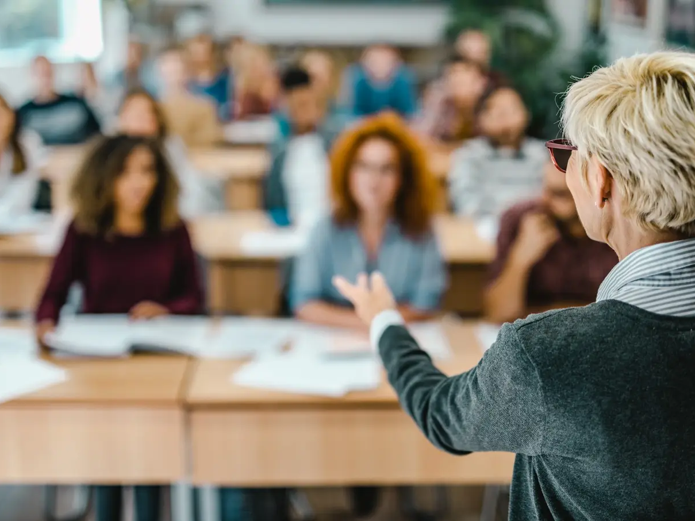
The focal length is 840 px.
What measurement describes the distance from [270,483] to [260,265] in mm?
1500

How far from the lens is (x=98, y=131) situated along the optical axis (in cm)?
573

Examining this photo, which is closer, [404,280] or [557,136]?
[557,136]

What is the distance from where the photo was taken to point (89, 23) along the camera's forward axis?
859cm

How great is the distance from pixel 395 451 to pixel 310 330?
0.56 metres

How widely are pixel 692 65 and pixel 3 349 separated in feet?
6.43

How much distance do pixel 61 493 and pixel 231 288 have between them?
1.03 meters

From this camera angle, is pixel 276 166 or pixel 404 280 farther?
pixel 276 166

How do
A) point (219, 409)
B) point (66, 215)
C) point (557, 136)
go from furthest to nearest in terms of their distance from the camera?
1. point (66, 215)
2. point (219, 409)
3. point (557, 136)

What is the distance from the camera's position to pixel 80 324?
2485 mm

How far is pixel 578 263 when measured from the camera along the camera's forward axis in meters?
2.73

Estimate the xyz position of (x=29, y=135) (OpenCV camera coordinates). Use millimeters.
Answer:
(-1797, -705, 4711)

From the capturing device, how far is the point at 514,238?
9.16 ft

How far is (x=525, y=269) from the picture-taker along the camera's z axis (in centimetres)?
273

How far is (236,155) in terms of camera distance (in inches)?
217

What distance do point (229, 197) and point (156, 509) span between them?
9.57 feet

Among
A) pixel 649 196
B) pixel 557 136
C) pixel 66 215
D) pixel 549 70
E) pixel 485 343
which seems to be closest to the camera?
pixel 649 196

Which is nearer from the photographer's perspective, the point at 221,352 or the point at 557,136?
the point at 557,136

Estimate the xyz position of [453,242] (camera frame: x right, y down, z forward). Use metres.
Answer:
(0.45, -0.08, 3.52)

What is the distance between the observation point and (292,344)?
234cm

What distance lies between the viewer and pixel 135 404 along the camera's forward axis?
1.99 meters

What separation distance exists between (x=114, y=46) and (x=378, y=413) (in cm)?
753

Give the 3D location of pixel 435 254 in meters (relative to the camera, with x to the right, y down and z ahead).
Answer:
(0.28, -0.02, 2.68)
